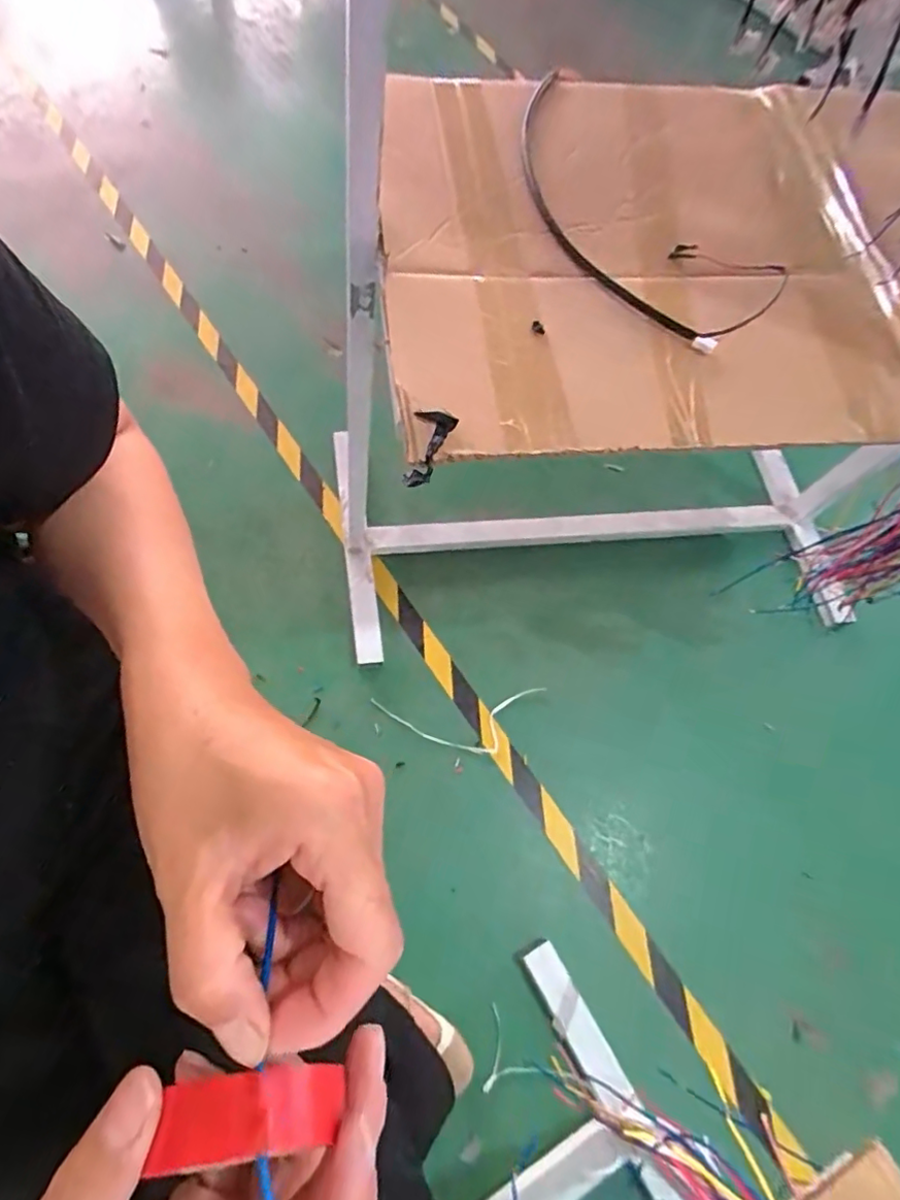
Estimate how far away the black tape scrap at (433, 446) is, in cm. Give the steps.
Edges: (437, 410), (425, 483)
True size ≈ 6.1 cm
Apparent size = √((437 − 425)² + (483 − 410)²) = 74 px
Focal length ≈ 580 px
Distance from the camera = focal length × true size / apparent size = 580 × 6.1 / 74 = 47.8 cm
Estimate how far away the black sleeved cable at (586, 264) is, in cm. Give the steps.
Edges: (523, 111), (760, 319)
True size ≈ 31.6 cm
Apparent size = √((760 − 523)² + (319 − 111)²) = 315 px
Distance from the camera = focal length × true size / apparent size = 580 × 31.6 / 315 = 58.2 cm
